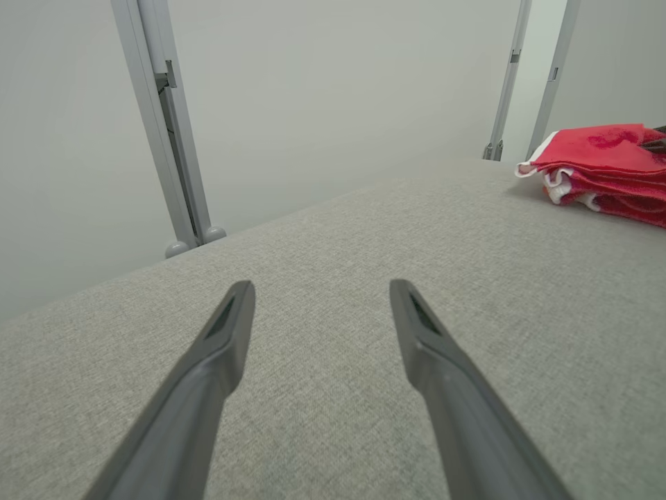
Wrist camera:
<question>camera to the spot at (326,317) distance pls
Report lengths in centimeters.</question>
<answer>The depth is 20.0 centimeters.</answer>
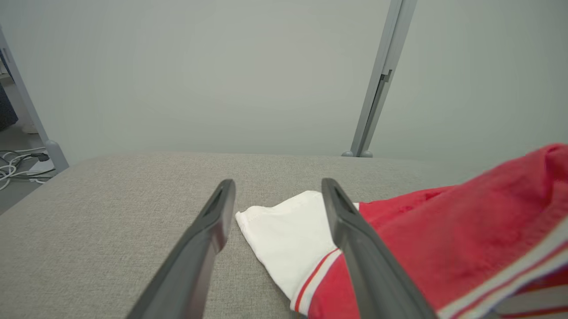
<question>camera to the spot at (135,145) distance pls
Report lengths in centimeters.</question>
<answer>The depth is 68.5 centimeters.</answer>
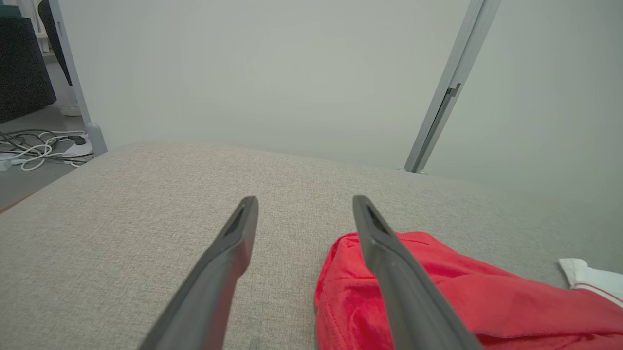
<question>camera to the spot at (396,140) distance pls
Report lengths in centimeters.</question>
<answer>The depth is 70.1 centimeters.</answer>
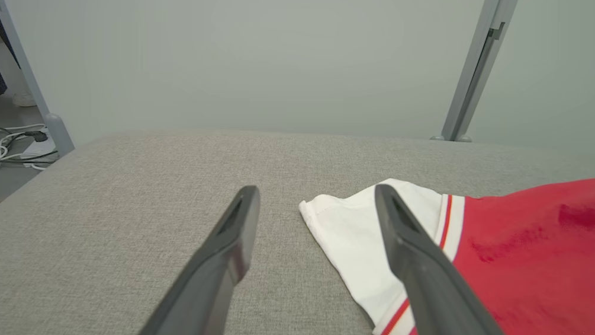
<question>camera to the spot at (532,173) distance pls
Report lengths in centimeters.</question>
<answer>The depth is 32.6 centimeters.</answer>
